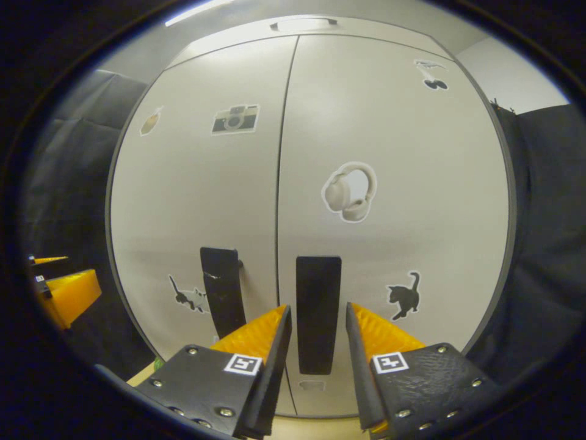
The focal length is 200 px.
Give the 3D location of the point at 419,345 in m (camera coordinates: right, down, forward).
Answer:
(0.063, 0.075, 0.067)

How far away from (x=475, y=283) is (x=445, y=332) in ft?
0.247

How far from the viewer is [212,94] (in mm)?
174

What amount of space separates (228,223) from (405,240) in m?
0.157

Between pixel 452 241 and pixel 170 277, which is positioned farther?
pixel 170 277

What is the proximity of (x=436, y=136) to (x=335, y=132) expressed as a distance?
4.13 inches

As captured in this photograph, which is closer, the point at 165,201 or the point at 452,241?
the point at 452,241

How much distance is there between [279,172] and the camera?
0.542 feet

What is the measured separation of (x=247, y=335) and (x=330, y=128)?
0.626 ft

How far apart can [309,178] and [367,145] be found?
0.062 m

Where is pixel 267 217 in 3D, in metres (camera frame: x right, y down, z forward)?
(-0.022, -0.003, 0.165)

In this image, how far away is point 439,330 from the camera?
5.56 inches

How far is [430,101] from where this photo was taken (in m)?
0.138

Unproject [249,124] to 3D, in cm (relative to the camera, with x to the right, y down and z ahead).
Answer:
(-4.4, -10.3, 16.6)

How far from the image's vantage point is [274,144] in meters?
0.163

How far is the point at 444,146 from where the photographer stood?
0.139m

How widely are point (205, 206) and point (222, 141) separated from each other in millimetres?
72

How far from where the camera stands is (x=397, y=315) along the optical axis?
0.149m

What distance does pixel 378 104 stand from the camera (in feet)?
0.490

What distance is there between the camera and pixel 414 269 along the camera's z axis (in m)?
0.147
